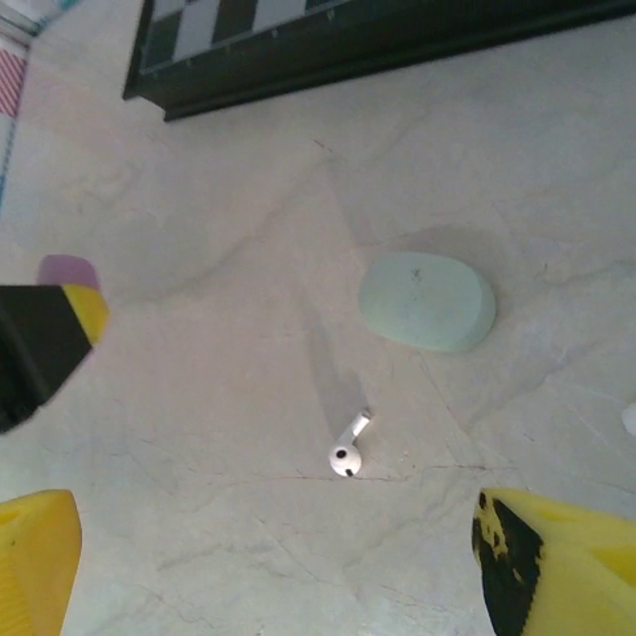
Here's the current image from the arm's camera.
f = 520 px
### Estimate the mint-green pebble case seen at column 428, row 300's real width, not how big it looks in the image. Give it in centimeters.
Approximately 4.0 centimeters.

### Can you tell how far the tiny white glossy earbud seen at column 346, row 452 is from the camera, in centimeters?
Around 24.7 centimeters.

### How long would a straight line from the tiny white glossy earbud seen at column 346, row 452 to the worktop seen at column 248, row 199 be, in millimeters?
Roughly 181 millimeters.

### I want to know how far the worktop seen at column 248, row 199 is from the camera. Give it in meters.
About 0.346 meters from the camera.

